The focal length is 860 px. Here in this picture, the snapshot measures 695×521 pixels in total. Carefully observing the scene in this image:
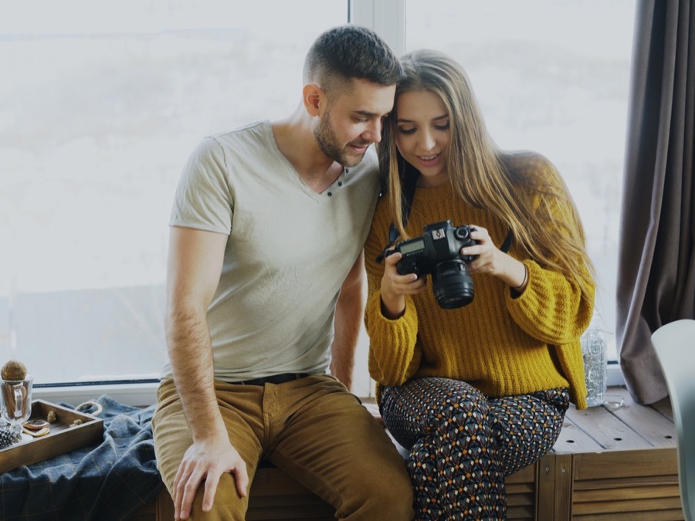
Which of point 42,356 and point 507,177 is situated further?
point 42,356

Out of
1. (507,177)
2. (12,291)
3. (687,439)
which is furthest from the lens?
(12,291)

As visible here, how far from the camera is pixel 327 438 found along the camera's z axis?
1762 mm

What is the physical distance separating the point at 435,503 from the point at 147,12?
4.64 ft

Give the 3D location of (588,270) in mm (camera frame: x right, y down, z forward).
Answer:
(513, 21, 1863)

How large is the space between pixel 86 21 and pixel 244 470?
125 centimetres

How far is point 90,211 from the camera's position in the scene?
2258 millimetres

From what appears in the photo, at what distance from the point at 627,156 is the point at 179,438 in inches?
55.0

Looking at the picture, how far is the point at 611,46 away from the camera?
8.01ft

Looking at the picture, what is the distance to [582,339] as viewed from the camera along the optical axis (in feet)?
7.75

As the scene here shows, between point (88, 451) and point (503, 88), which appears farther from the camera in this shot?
point (503, 88)

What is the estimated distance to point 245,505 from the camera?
1618mm

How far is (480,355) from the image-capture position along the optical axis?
186 centimetres

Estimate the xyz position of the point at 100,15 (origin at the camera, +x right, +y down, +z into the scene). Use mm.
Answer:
(-633, -630, 2184)

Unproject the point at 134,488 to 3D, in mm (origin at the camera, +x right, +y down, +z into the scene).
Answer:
(-442, 475, 1771)

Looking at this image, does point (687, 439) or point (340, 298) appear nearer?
point (687, 439)

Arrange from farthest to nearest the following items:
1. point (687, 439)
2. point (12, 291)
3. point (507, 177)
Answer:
point (12, 291) > point (507, 177) > point (687, 439)

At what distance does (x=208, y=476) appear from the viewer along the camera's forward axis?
1.57m

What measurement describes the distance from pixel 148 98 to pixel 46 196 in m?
0.37

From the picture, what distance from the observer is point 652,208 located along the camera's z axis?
2.32 m

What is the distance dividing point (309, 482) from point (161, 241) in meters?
0.86

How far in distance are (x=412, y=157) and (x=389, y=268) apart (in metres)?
0.28

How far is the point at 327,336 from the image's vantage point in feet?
6.55
